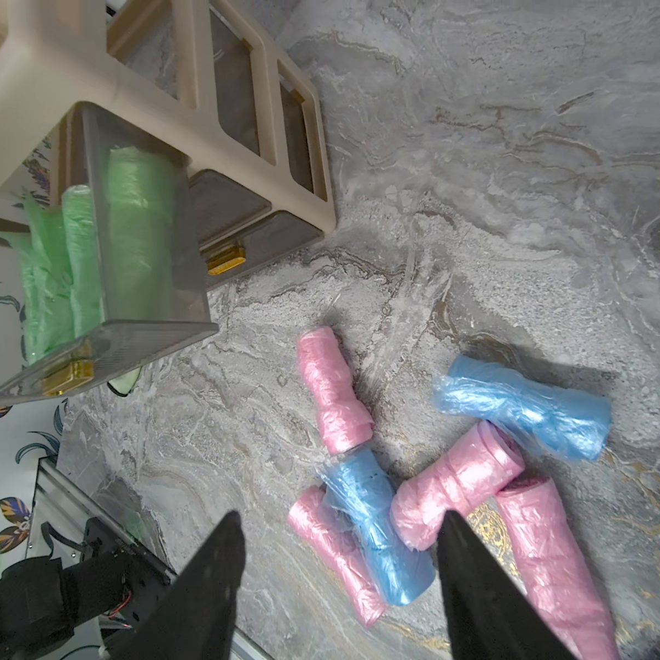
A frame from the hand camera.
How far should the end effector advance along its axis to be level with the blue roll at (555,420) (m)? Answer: 0.116
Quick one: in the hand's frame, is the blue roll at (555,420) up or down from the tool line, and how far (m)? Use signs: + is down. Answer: 0.063
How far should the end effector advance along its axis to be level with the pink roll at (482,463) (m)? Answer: 0.117
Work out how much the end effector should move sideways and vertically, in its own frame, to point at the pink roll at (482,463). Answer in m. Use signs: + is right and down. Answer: 0.090, 0.098
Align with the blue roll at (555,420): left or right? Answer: right
